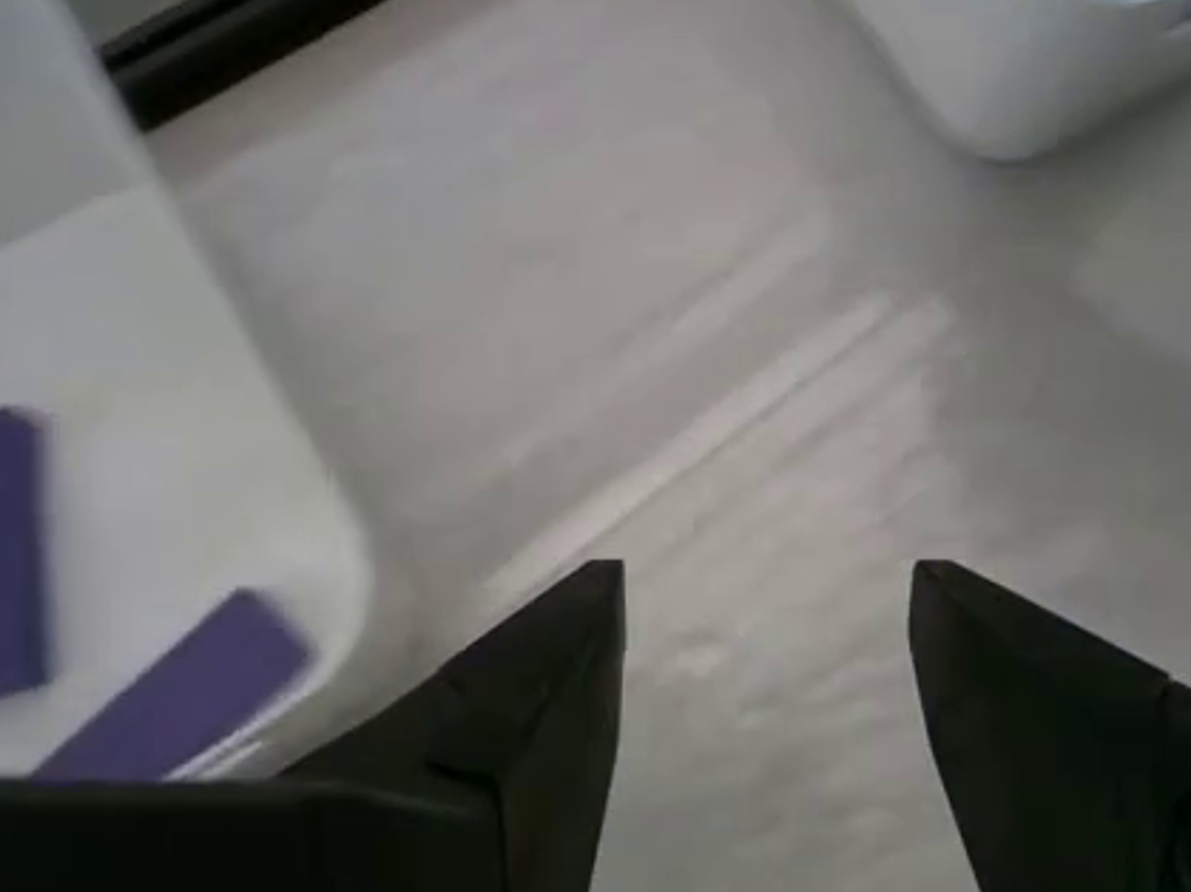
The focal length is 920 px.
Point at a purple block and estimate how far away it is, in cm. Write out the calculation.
Position in the image: (234, 663)
Edges: (142, 678), (204, 748)
Size in pixels = √((204 - 142)² + (748 - 678)²) = 94 px
Physical size ≈ 2.6 cm
Depth = focal length × physical size / size in pixels = 920 × 2.6 / 94 = 25.4 cm
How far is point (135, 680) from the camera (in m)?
0.248
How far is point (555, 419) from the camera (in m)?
0.275
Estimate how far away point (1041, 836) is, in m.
0.074
